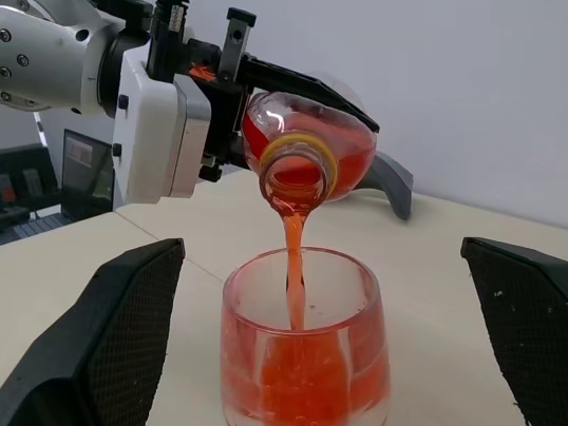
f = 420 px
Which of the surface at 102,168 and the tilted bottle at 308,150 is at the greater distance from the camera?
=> surface at 102,168
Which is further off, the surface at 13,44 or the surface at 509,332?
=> surface at 13,44
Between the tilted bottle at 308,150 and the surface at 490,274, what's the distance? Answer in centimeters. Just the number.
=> 8.8
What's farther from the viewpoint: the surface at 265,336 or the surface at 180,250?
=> surface at 265,336
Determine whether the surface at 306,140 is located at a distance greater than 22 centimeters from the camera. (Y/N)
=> N
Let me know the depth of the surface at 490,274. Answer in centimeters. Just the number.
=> 8.9
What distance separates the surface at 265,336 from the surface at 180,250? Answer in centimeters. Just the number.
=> 7.5
